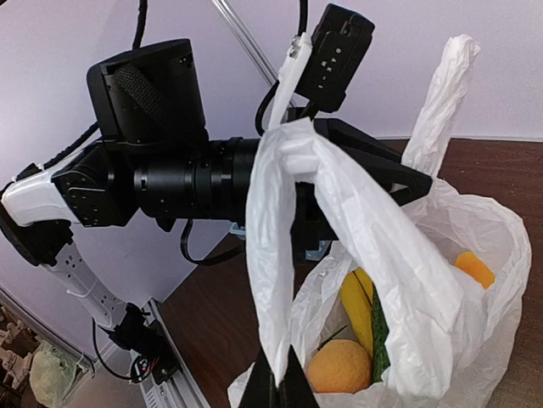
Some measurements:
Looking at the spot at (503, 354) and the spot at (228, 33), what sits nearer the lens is the spot at (503, 354).
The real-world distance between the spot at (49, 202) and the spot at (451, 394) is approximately forty-five centimetres.
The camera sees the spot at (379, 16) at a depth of forty-nine centimetres.
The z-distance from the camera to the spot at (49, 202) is twenty-three centimetres.
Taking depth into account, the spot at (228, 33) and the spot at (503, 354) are ninety-six centimetres apart.
